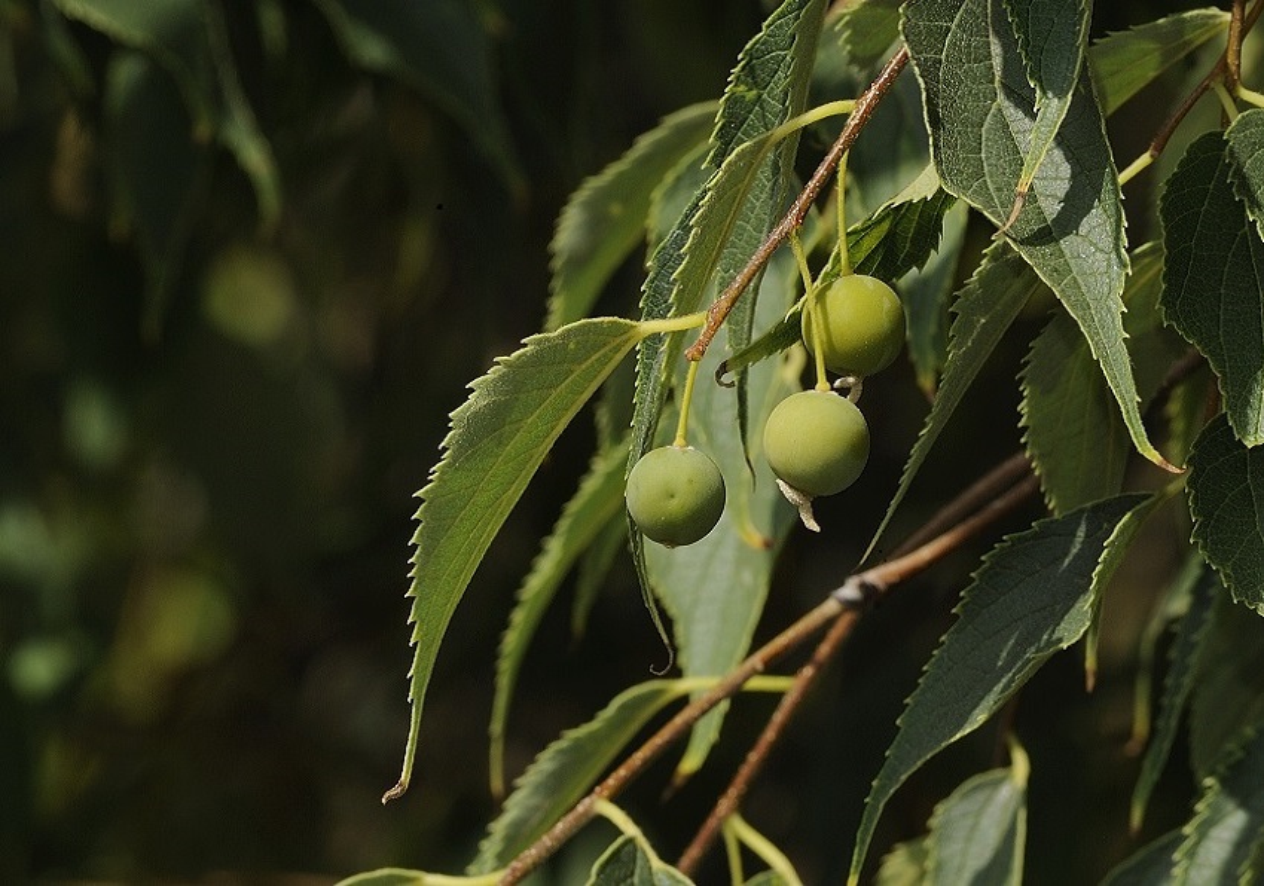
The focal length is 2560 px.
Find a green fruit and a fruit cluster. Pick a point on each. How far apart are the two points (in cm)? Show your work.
Green fruit: pixel (817, 442), depth ≈ 22.4 cm
Fruit cluster: pixel (790, 428), depth ≈ 22.6 cm
Gap in the image plane ≈ 0.3 cm
Depth gap = 22.6 − 22.4 = 0.2 cm
Total distance = √(gap in the image plane² + depth gap²) = √(0.3² + 0.2²) = 0.4 cm
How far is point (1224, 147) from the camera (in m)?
0.244
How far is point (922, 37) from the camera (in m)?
0.229
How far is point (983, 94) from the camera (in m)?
0.230
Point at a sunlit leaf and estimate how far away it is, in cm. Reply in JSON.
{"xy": [497, 474], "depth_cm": 23.6}
